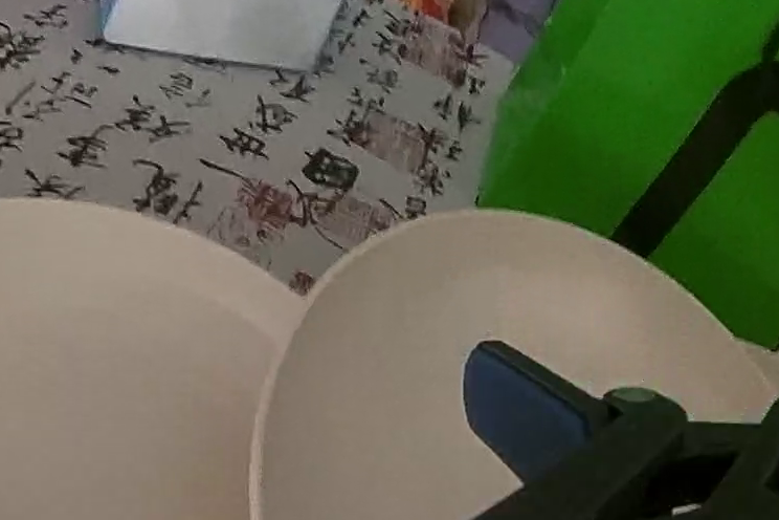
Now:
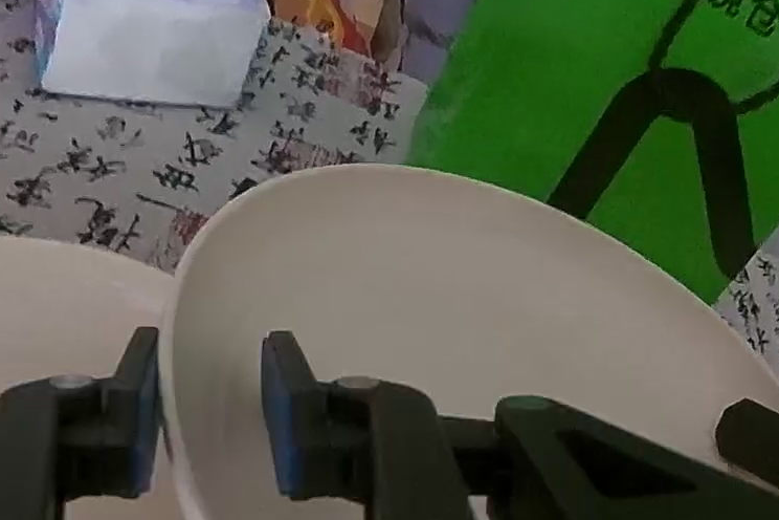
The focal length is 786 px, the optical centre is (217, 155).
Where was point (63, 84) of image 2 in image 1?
[127, 35]
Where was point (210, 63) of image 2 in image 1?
[288, 21]
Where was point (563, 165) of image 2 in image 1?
[663, 158]
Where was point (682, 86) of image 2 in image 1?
out of view
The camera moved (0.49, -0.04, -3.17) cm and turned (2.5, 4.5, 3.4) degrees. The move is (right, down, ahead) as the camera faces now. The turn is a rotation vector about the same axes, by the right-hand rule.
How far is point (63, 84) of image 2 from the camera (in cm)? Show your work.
In image 1: (127, 35)
Lens distortion: small
Corrected for the turn = (127, 35) rotated by (-2.5, -4.5, -3.4) degrees = (58, 76)
Disparity in y = 76 - 84 = -8 px, too small to triangulate
Estimated depth ~ 38.5 cm
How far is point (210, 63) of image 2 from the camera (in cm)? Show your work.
In image 1: (288, 21)
Lens distortion: small
Corrected for the turn = (288, 21) rotated by (-2.5, -4.5, -3.4) degrees = (219, 54)
Disparity in x = 219 - 210 = 9 px, too small to triangulate
Estimated depth ~ 39.7 cm
